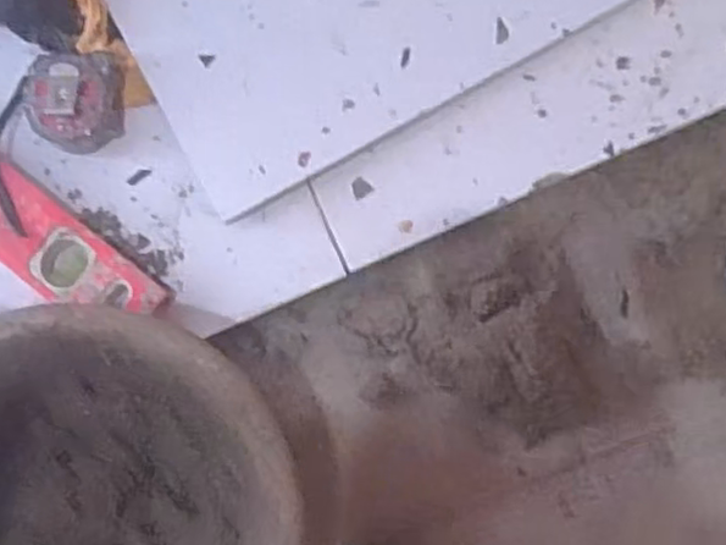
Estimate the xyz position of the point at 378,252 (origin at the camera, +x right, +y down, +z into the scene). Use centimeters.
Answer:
(0.8, -1.2, 58.5)

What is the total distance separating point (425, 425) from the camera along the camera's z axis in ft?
1.906

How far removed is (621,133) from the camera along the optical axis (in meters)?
0.601

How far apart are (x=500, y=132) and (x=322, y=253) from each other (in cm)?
14.9

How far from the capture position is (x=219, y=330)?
57.5cm

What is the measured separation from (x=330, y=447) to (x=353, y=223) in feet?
0.528

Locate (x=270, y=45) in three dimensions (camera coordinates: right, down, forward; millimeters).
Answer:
(-69, -157, 592)

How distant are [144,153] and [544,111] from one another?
0.933 ft

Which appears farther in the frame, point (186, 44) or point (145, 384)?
point (186, 44)

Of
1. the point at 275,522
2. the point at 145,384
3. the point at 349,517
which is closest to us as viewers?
the point at 275,522

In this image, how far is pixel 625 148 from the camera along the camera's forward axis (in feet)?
1.973

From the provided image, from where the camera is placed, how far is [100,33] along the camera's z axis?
1.935 feet

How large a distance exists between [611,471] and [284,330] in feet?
0.829

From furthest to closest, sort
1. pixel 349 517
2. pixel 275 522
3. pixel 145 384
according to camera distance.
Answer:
pixel 349 517 > pixel 145 384 > pixel 275 522

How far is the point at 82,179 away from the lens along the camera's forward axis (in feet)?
1.925

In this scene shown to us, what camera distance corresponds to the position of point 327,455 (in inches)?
22.65

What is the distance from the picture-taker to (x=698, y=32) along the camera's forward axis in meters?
0.616

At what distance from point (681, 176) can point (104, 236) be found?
0.407 m

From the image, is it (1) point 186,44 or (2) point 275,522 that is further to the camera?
(1) point 186,44

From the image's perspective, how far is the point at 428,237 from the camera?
59.0 cm

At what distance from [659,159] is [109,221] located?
15.50 inches

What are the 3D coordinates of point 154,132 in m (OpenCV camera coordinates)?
(-0.154, -0.100, 0.593)
